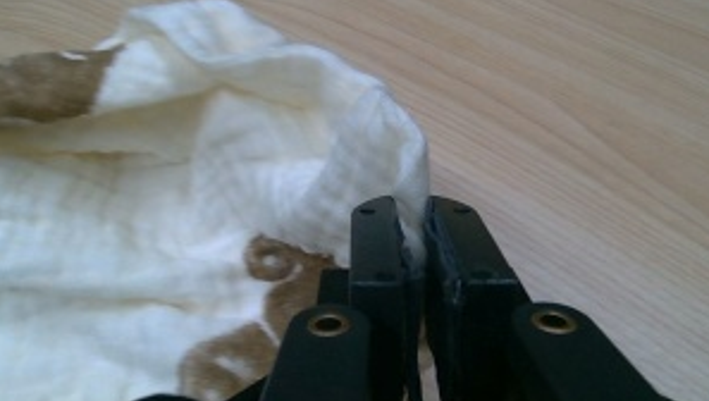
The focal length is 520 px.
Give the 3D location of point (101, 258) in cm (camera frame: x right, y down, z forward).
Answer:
(-7.6, 1.8, 15.8)

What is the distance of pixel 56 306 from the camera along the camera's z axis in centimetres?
15.4

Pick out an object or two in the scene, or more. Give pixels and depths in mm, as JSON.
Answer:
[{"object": "cloth", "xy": [364, 144], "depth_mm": 117}]

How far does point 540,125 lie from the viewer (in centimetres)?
18.8

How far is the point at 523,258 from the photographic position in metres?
0.16

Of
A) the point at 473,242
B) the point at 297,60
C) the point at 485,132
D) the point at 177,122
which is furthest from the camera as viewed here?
the point at 485,132

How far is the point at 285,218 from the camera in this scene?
14.9 cm

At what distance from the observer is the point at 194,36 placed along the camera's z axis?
14.8 cm

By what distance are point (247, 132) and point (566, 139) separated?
11.1 cm

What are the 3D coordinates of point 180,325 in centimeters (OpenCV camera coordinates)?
(-4.8, 3.5, 14.4)

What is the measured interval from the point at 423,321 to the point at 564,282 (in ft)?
0.27

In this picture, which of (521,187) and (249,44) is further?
(521,187)

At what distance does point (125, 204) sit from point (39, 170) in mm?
28

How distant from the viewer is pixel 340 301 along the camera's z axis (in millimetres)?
79

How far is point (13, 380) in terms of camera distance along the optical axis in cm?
13.9

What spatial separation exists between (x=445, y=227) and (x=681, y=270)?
10.8 cm

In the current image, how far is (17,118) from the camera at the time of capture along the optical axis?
148 mm

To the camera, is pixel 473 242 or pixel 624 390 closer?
pixel 624 390
